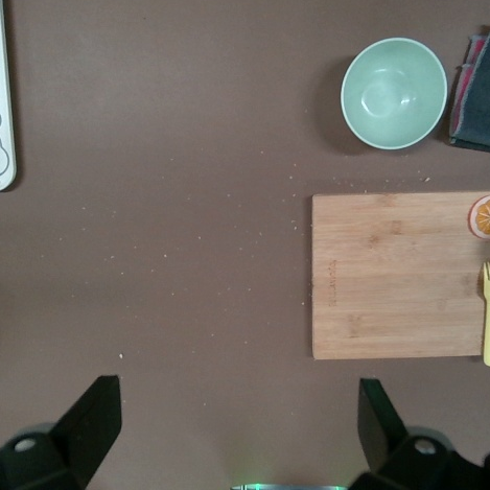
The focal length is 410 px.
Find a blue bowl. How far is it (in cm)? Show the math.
Pixel: (394, 87)
Opposite edges: (393, 38), (393, 148)
Apparent size = 148 - 38 = 110 px
Real size ~ 12.0 cm
Distance = focal length * real size / apparent size = 410 * 12.0 / 110 = 44.7 cm
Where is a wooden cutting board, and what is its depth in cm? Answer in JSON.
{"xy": [398, 259], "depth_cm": 54.4}
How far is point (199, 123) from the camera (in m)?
0.517
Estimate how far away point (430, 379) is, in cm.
60.5
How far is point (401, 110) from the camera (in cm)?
49.4
